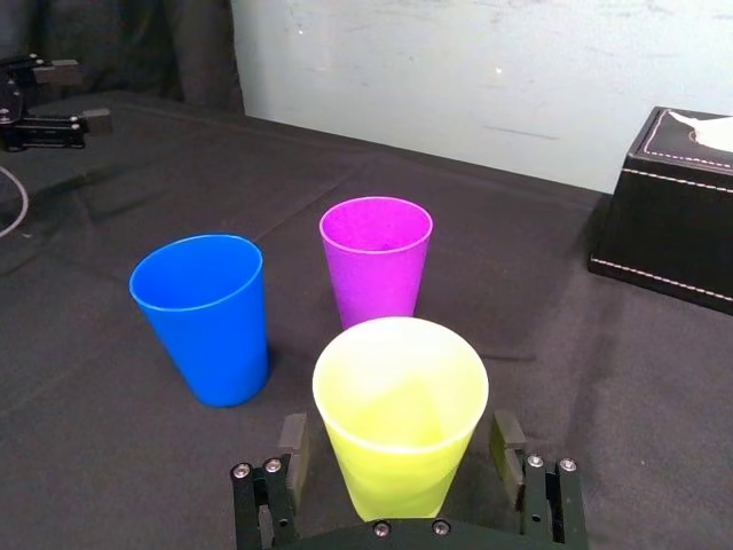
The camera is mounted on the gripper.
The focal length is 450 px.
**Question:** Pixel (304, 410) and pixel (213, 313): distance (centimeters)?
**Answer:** 8.4

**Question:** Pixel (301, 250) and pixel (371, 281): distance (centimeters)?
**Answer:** 15.4

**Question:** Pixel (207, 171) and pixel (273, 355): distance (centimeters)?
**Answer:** 31.4

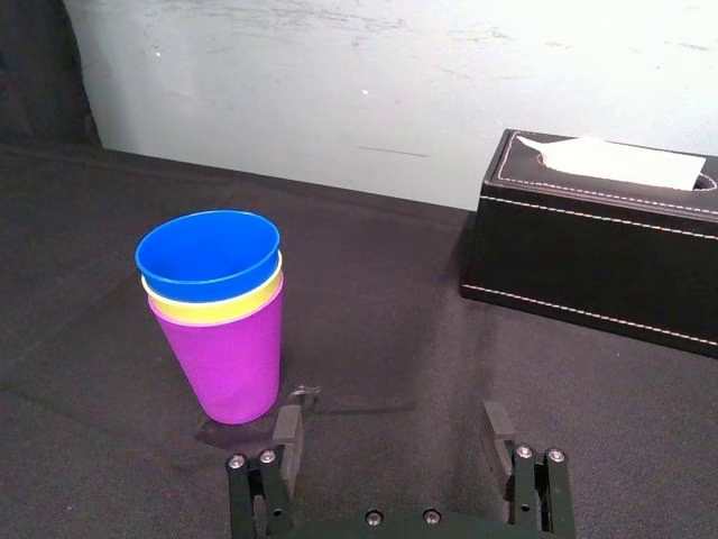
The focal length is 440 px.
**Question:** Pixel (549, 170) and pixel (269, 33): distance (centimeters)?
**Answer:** 57.3

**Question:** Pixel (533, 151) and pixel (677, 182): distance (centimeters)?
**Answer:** 9.5

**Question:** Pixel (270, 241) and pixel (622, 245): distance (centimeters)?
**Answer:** 21.7

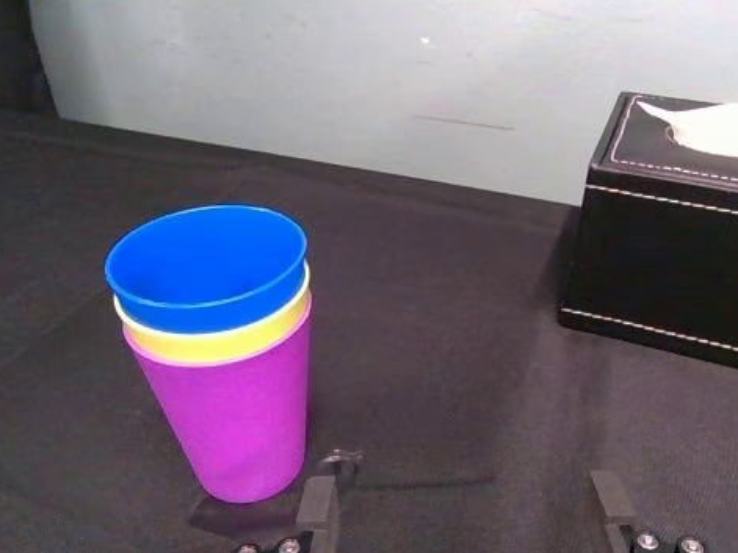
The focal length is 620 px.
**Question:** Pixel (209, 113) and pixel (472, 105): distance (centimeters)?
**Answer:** 38.4

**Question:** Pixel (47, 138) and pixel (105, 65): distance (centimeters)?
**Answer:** 39.2

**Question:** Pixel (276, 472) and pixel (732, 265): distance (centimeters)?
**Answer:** 22.4

